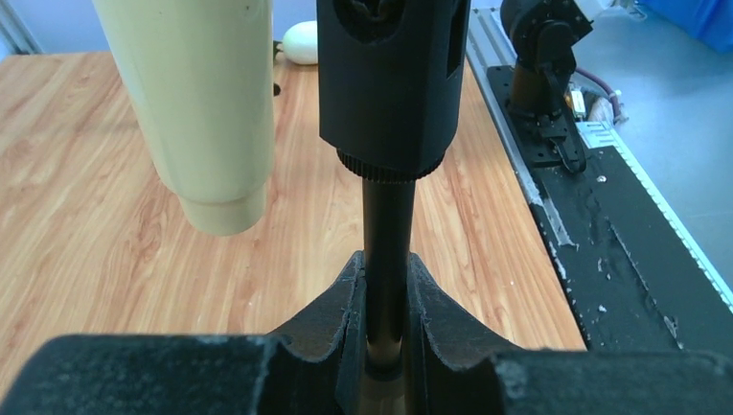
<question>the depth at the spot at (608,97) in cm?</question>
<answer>49.7</answer>
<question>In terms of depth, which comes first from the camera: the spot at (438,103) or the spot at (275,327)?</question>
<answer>spot at (438,103)</answer>
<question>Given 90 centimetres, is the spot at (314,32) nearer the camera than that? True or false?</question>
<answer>True.</answer>
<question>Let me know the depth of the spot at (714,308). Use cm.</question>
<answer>30.3</answer>
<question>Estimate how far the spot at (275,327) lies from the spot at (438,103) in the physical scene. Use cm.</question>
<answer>28.2</answer>
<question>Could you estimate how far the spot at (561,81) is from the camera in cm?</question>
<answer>43.3</answer>
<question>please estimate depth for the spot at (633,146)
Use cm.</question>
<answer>43.9</answer>
